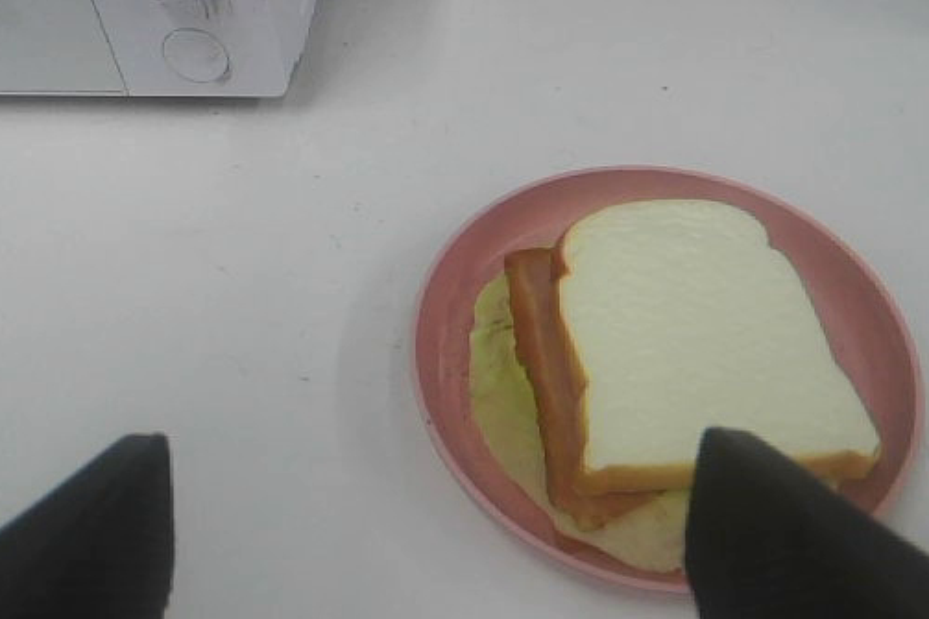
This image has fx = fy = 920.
Q1. If the sandwich at (708,331) were shoved to the left across the picture, would it head toward the middle or the edge?
A1. The middle.

Q2. Is the sandwich at (708,331) in the direction the gripper goes when it moves right in the camera image?
A2. Yes.

